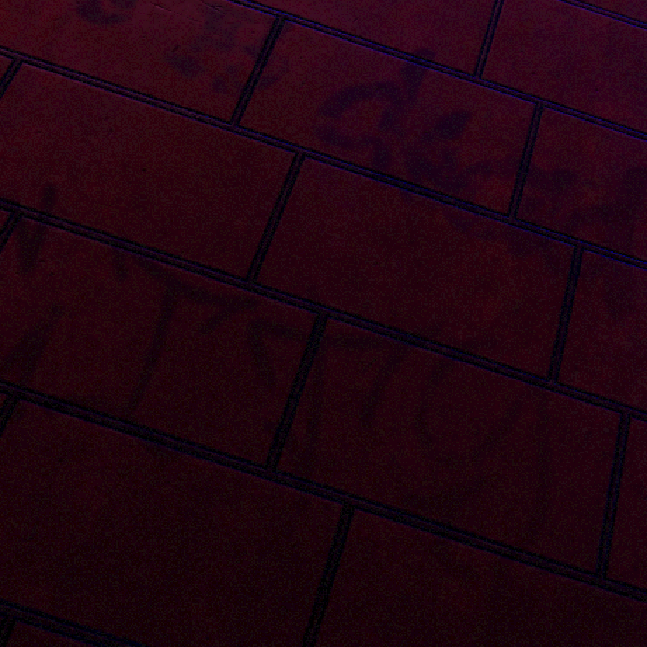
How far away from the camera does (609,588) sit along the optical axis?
4.16 ft

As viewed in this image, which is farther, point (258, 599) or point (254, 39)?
point (254, 39)

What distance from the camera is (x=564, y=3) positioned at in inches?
64.0

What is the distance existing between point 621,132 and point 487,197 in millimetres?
595

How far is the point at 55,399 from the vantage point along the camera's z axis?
1.37 meters

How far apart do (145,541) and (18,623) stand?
345mm

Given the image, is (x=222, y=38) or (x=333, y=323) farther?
(x=222, y=38)

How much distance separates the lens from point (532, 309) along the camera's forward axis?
4.63 ft

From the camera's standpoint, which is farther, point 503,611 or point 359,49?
point 359,49

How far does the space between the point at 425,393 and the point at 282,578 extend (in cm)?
64

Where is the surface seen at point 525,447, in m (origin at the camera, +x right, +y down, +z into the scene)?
(0.62, 0.37, 1.34)

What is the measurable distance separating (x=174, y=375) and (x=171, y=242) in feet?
1.37

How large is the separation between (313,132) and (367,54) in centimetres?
38

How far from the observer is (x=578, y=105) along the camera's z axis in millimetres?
1545

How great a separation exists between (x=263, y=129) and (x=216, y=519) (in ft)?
4.02

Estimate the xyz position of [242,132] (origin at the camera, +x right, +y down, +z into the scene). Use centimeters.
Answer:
(-27, -65, 152)

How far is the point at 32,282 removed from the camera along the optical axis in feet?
4.68

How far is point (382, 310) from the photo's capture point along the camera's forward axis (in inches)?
55.5

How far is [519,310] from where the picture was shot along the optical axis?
4.63ft

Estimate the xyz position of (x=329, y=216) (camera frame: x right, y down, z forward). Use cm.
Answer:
(2, -36, 147)

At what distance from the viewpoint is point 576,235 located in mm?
1456

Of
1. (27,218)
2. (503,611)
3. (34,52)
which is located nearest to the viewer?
(503,611)

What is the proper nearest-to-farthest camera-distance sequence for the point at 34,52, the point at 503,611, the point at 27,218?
the point at 503,611 → the point at 27,218 → the point at 34,52
